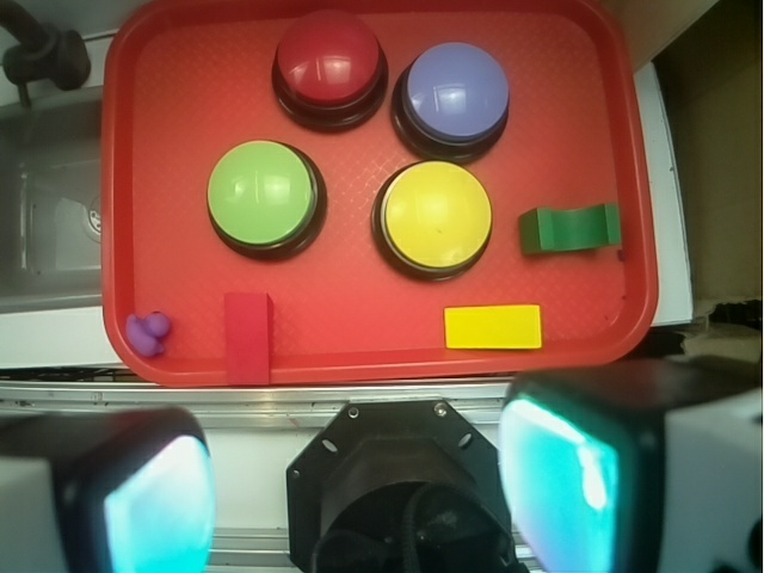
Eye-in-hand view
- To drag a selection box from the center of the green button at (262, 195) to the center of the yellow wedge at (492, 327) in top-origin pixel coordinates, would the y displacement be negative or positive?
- Positive.
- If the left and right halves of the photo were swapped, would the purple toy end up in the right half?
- Yes.
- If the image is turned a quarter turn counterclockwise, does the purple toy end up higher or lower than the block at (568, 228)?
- Lower.
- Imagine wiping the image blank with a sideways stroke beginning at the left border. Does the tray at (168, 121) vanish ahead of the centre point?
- Yes.
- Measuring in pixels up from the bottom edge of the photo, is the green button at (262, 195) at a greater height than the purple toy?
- Yes.
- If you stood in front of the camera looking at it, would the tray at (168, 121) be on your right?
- Yes.
